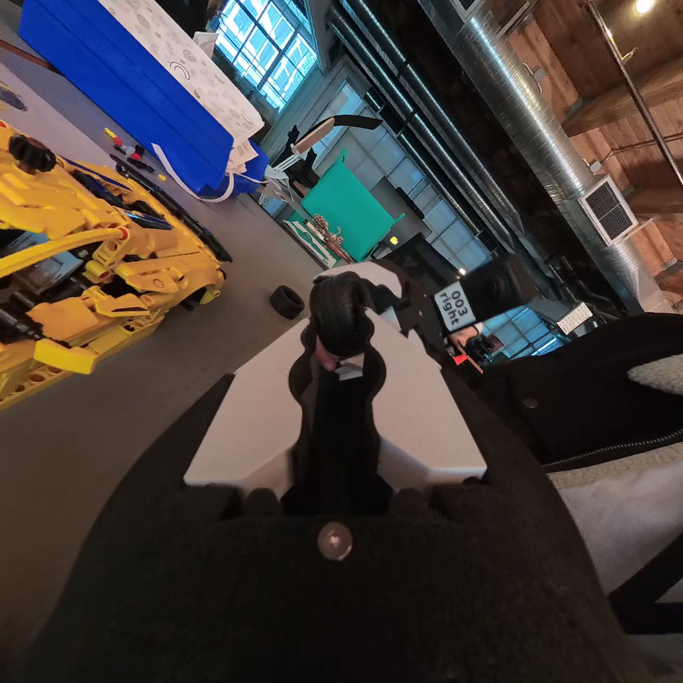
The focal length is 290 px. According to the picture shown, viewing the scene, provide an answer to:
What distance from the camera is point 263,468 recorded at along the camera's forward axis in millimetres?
65

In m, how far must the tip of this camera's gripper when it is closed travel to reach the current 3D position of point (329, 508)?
0.125

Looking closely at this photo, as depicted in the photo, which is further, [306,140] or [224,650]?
[306,140]

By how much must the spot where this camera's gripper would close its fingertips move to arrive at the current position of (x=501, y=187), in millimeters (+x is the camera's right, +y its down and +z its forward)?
(2783, -2657, 4823)

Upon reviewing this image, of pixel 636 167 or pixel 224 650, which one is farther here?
pixel 636 167

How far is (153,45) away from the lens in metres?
0.437

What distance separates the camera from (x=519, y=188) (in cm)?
489.3

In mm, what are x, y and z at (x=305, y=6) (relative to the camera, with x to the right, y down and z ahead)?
(-548, -5075, 4347)

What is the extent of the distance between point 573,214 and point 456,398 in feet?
14.425

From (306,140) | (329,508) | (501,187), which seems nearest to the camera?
(329,508)

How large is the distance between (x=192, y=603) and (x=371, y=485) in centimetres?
19.7

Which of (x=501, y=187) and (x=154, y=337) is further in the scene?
(x=501, y=187)

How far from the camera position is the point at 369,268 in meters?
0.201

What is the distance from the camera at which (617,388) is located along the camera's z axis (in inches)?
11.27

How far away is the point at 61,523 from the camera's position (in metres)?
0.107

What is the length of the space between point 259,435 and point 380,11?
6.340m

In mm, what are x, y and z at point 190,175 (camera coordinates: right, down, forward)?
(-227, -250, 431)

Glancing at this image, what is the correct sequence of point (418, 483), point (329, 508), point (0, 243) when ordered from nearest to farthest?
point (418, 483)
point (0, 243)
point (329, 508)

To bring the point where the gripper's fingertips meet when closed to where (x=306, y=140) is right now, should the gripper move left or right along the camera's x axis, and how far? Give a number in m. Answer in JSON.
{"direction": "left", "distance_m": 0.161}

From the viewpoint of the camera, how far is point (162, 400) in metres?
0.171

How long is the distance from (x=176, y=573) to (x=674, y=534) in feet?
1.107

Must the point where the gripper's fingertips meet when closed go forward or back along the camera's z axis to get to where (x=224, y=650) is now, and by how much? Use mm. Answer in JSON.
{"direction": "back", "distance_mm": 114}

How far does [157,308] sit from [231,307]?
123mm

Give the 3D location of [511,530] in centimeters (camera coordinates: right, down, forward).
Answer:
(3.3, 3.6, 5.5)

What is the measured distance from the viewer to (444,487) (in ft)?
0.204

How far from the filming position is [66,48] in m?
0.369

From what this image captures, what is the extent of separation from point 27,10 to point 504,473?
2.212 feet
